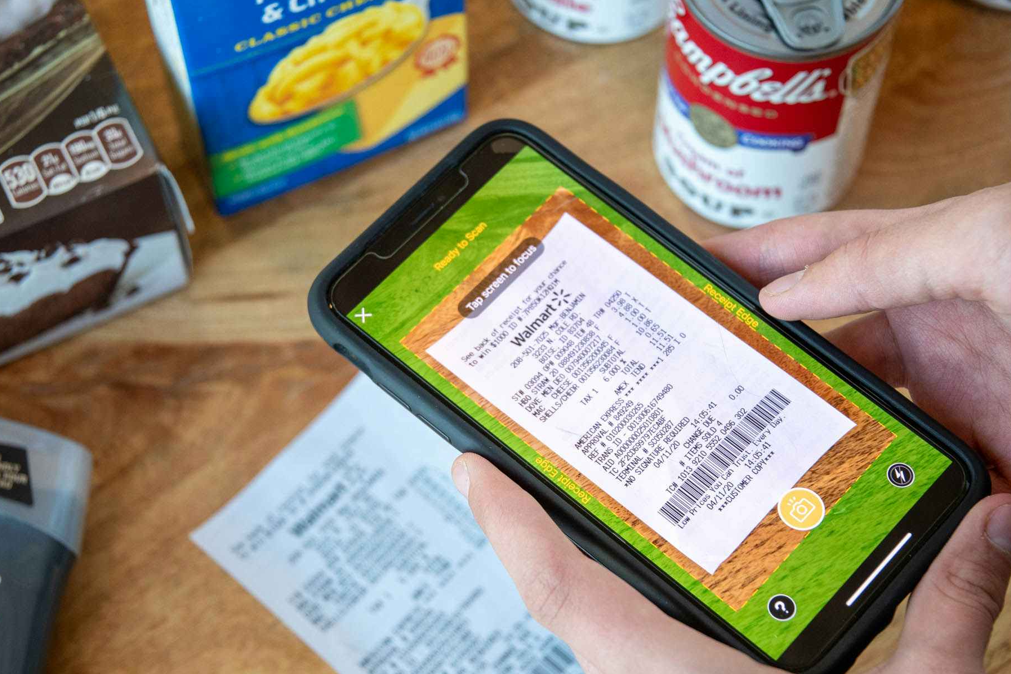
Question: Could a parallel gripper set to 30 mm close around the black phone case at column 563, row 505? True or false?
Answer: False

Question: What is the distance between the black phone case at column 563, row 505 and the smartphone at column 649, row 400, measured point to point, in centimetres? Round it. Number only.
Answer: 3

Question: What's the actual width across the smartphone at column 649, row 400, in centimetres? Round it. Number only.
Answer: 7

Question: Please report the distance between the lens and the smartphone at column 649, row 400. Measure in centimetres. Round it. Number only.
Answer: 41

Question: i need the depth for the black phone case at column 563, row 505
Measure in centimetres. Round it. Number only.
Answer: 39

